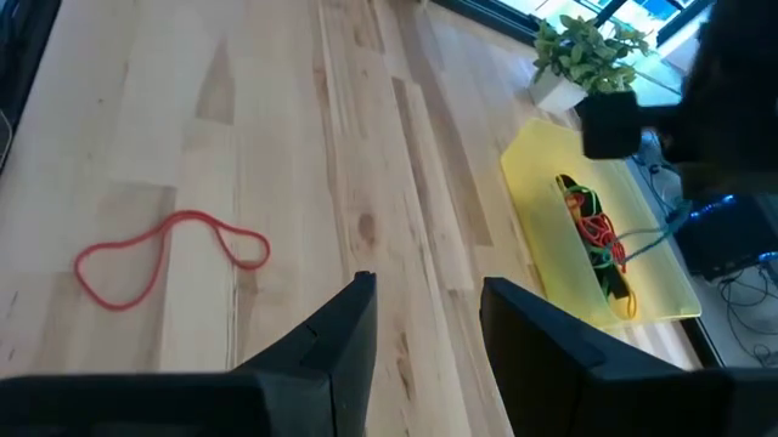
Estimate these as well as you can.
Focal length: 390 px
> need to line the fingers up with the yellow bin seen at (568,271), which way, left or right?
From the hand's current position, the yellow bin seen at (568,271) is to the right.
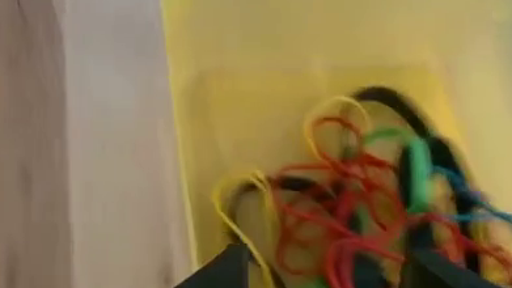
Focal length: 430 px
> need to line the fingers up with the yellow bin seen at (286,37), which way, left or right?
From the hand's current position, the yellow bin seen at (286,37) is to the left.
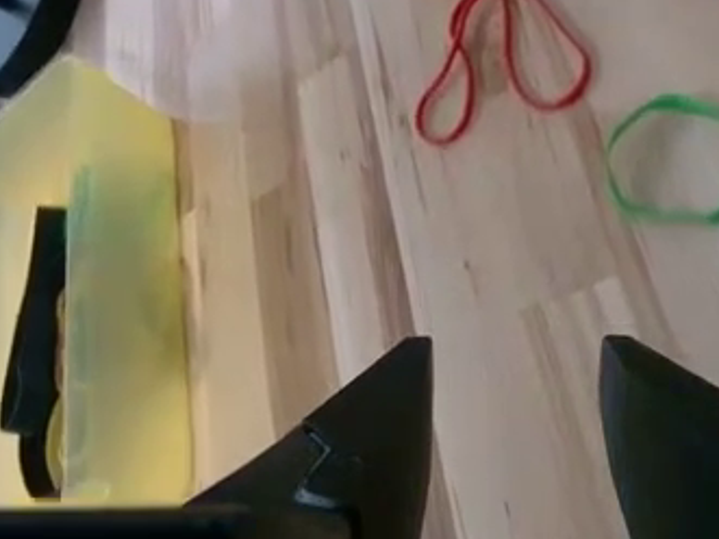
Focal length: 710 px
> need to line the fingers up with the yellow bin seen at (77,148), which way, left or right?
From the hand's current position, the yellow bin seen at (77,148) is to the left.
